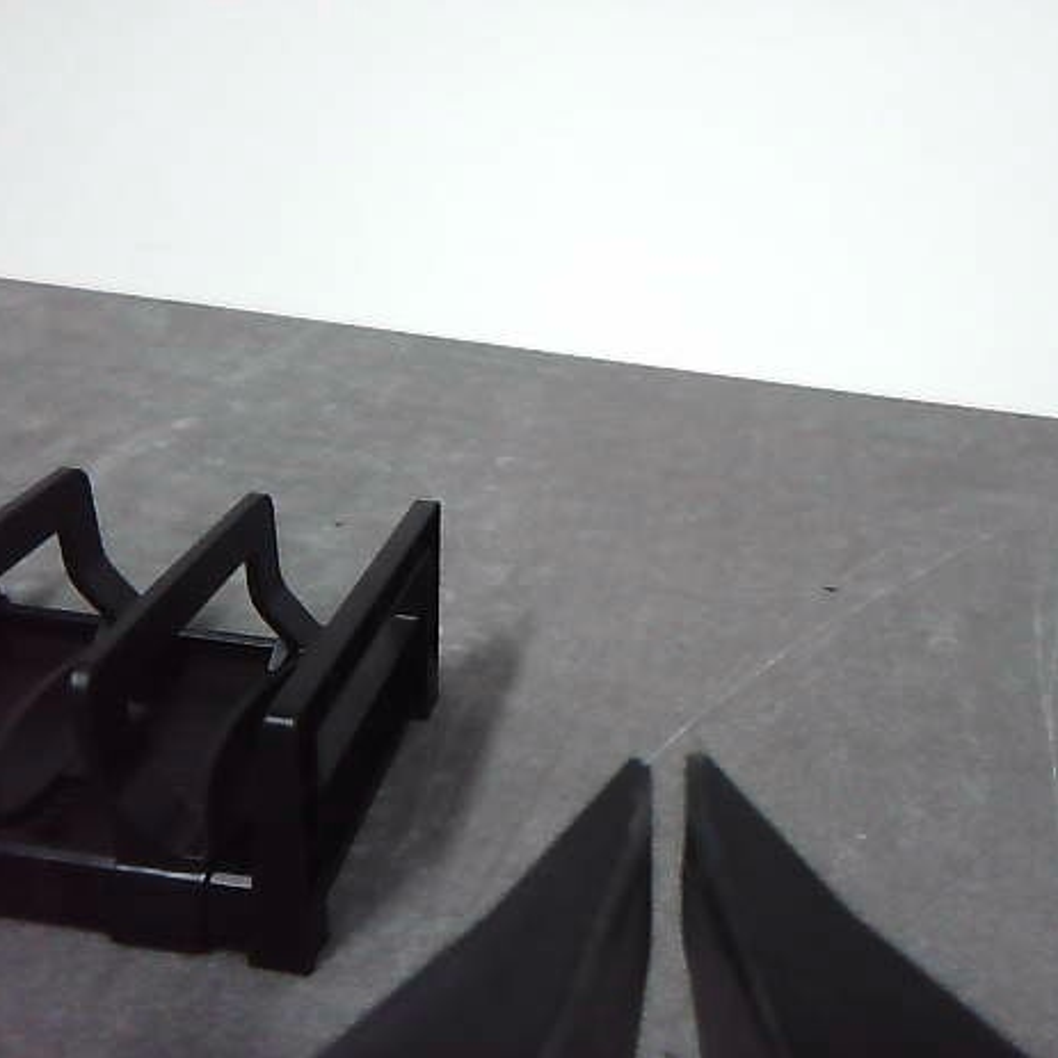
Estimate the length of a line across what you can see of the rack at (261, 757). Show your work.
Real size ~ 10.0 cm
Opposite edges: (146, 946), (181, 556)
Size in the image = sqrt((181 - 146)**2 + (946 - 556)**2) = 392 px
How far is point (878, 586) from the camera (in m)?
0.48
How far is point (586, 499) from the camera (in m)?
0.52
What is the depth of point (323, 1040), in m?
0.24
